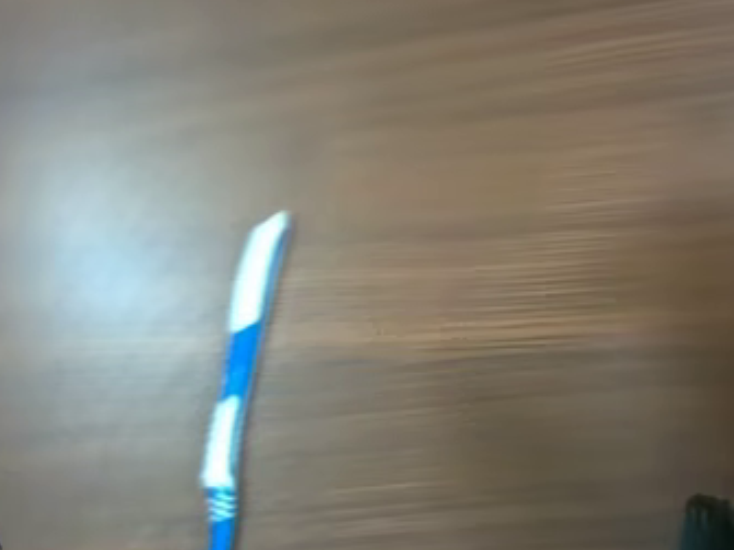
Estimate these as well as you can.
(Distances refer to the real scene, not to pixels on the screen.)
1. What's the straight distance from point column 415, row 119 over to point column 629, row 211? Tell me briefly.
Looks like 10.0 cm.
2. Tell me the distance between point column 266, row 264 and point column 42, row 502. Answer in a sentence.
I get 14.8 cm.
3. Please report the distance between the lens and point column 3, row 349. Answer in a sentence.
It's 31.8 cm away.
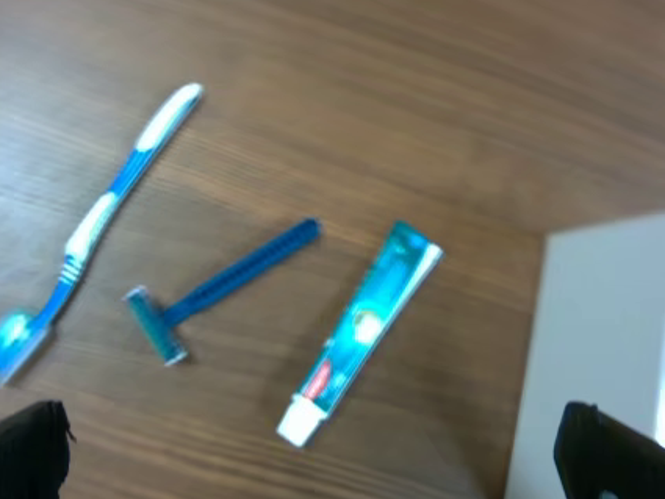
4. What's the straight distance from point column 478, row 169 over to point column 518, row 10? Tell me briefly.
Looks like 12.5 cm.
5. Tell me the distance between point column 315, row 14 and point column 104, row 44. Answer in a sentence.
I get 13.0 cm.
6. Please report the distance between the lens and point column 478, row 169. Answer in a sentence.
It's 33.9 cm away.
